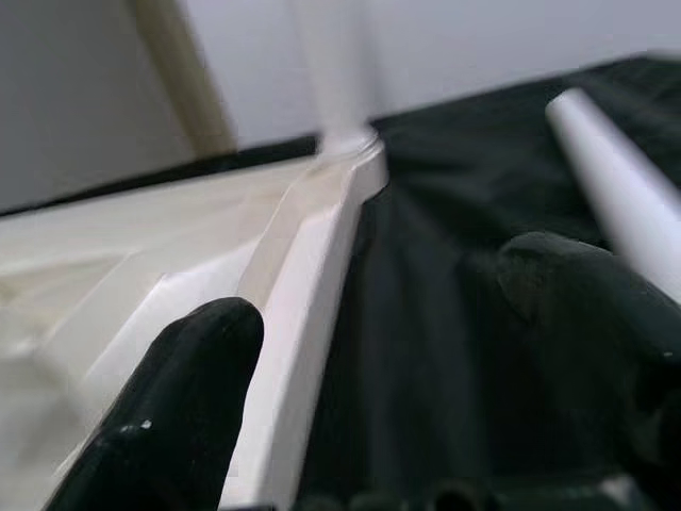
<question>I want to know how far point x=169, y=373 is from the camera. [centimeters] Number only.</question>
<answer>6.9</answer>
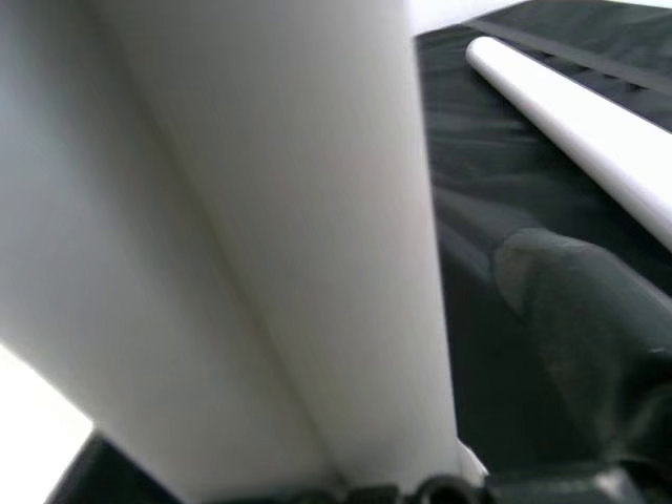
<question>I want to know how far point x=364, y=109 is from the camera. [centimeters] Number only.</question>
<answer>4.9</answer>
